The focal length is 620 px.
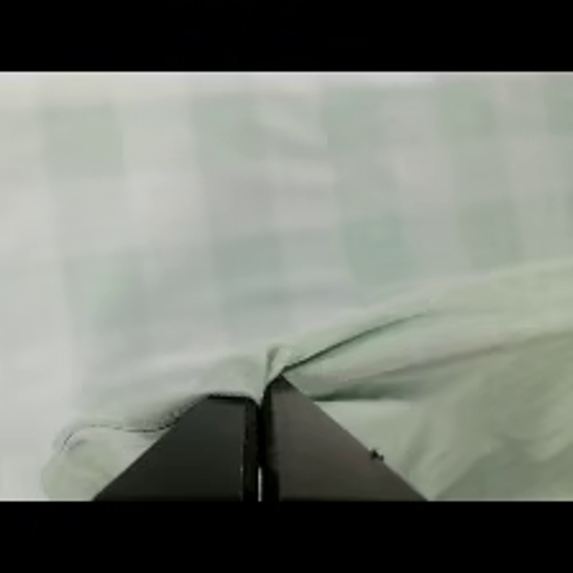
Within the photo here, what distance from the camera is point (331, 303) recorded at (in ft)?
1.138

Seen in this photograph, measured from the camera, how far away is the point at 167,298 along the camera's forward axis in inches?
12.80

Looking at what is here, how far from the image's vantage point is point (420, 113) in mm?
379

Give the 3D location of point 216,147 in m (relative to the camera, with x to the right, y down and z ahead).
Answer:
(-0.029, -0.084, 0.344)

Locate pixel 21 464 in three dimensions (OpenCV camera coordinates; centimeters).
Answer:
(-11.8, 8.1, 29.6)

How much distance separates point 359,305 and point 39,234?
17.7 cm

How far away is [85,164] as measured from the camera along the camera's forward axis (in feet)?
1.066

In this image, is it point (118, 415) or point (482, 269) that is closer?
point (118, 415)

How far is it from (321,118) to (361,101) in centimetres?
3.0

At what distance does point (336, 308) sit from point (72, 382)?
14.7 centimetres

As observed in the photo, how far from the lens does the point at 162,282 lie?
326 millimetres

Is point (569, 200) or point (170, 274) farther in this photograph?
point (569, 200)

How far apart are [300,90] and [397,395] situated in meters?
0.185

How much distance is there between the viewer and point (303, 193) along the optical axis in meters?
0.353

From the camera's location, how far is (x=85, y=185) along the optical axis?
1.061 feet

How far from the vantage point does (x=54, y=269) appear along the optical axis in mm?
314

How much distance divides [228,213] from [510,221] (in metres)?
0.178

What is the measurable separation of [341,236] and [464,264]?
0.080 m

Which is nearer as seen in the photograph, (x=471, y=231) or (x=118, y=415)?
(x=118, y=415)

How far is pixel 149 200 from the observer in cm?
33.1

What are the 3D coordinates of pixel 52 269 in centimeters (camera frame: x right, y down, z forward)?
(-10.9, -1.4, 31.3)
